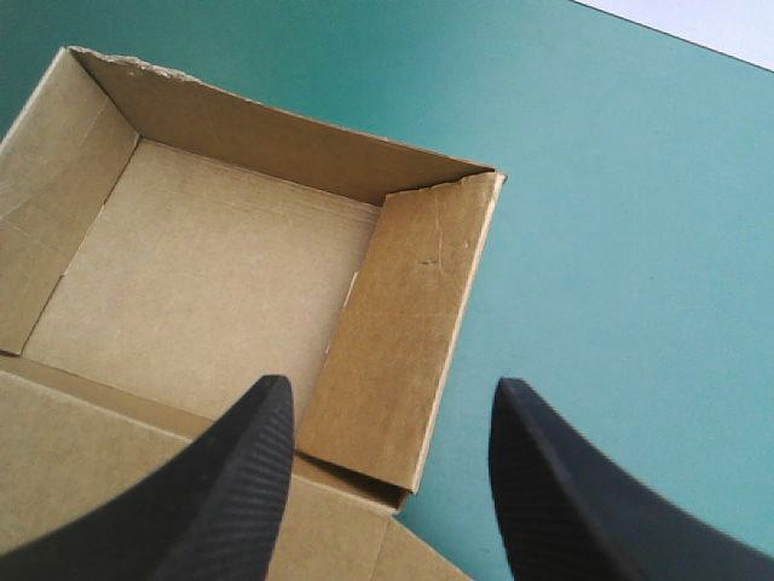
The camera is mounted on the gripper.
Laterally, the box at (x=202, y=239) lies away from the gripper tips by 14 cm to the left.
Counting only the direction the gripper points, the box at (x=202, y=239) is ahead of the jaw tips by 32 cm.
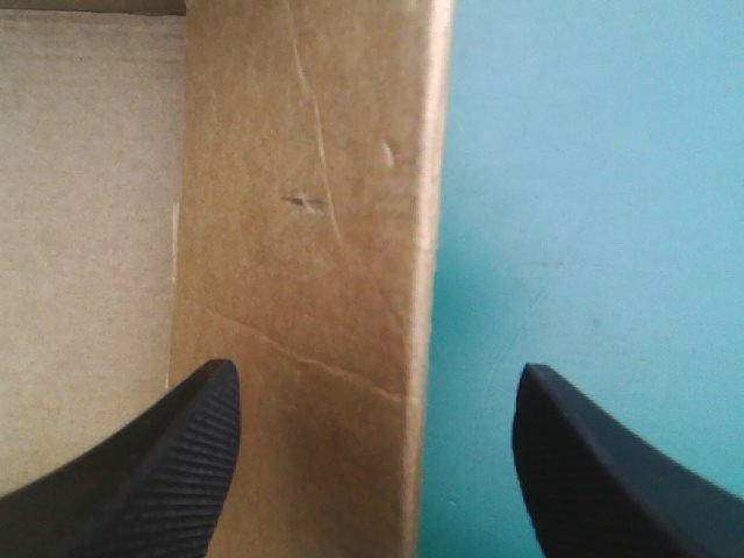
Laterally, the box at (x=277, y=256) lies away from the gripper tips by 2 cm to the left.
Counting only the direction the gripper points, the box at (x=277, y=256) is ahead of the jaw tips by 2 cm.
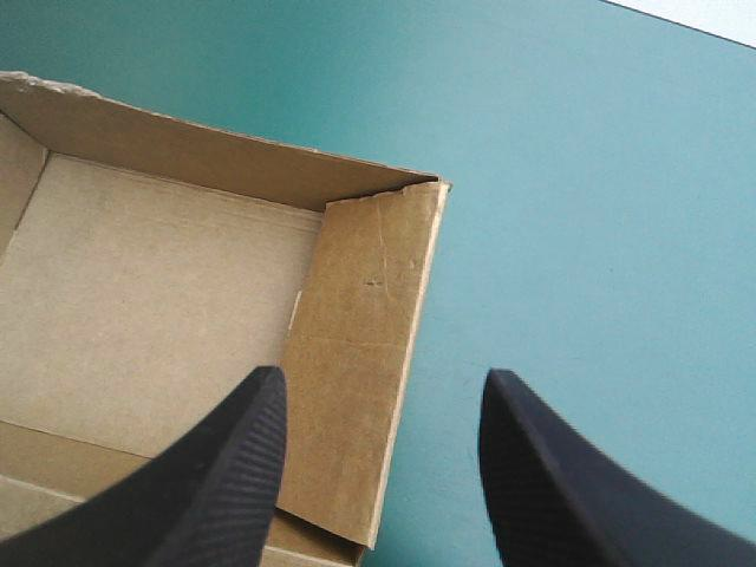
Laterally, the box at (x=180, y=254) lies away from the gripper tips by 14 cm to the left.
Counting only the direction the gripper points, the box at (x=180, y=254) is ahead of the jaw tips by 27 cm.
